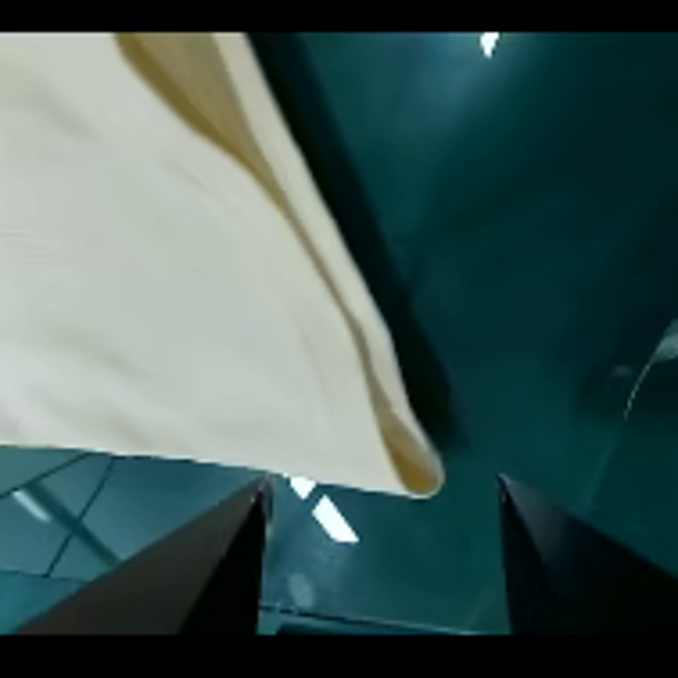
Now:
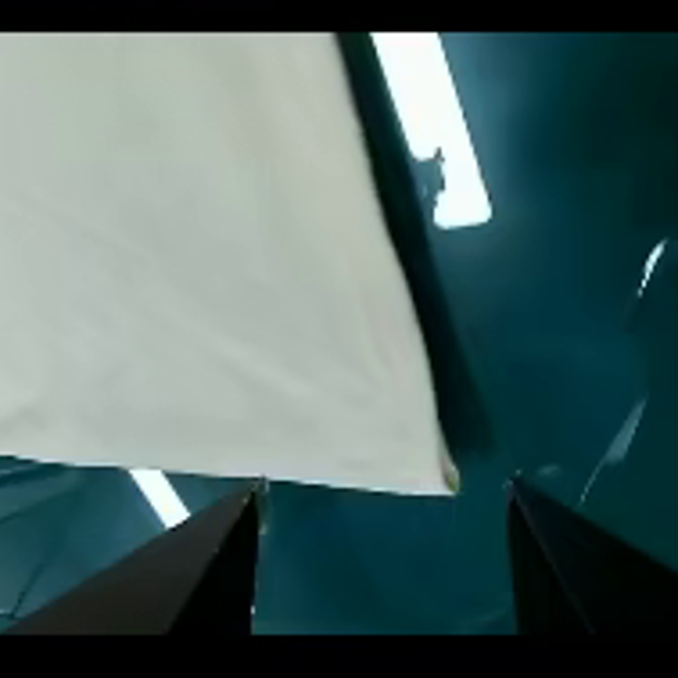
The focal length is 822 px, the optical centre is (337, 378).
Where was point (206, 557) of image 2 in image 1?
on the gripper
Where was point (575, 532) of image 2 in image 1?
on the gripper
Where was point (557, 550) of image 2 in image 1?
on the gripper
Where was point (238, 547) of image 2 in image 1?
on the gripper
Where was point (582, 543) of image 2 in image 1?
on the gripper
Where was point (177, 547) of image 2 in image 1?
on the gripper
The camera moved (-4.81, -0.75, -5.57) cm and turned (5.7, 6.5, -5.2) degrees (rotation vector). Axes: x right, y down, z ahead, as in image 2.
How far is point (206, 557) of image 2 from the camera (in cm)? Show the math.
In image 1: it moves with the camera, so can't triangulate
Estimated depth ~ 12.9 cm
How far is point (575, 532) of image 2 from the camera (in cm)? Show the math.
In image 1: it moves with the camera, so can't triangulate
Estimated depth ~ 13.5 cm
